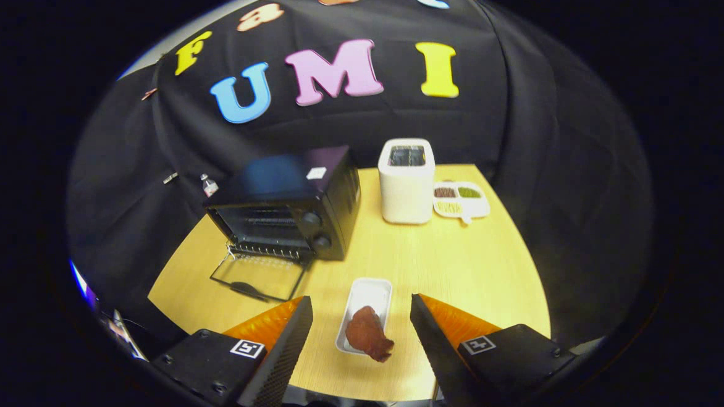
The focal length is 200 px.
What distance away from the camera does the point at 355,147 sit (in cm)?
84.8

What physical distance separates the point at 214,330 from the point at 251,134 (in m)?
0.92

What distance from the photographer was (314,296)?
34.9cm

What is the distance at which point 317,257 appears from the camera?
0.42 m

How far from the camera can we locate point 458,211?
1.536 feet

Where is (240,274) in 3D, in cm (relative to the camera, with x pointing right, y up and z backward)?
(-31.2, -20.3, -42.1)

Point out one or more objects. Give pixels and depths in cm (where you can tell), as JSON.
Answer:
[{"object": "yellow table", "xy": [451, 265], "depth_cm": 35.6}, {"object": "small white tray", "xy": [370, 294], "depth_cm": 32.8}, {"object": "food", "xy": [367, 339]}, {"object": "white toaster", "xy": [406, 180], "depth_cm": 40.8}, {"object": "toaster oven", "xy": [288, 209]}]

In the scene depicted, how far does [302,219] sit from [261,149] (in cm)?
75.2

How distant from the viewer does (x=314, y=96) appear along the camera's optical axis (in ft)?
2.31

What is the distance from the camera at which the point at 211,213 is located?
1.339ft

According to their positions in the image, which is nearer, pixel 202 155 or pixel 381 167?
pixel 381 167

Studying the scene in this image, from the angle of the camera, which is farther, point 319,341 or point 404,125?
point 404,125

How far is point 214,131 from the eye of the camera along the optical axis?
30.51 inches

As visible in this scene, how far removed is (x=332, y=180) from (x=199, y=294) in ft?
1.73

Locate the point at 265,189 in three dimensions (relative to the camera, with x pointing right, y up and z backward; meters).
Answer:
(-0.187, 0.033, -0.362)

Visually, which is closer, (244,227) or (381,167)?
(381,167)

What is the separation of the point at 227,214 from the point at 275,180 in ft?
0.69

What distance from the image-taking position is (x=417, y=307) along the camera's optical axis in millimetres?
119
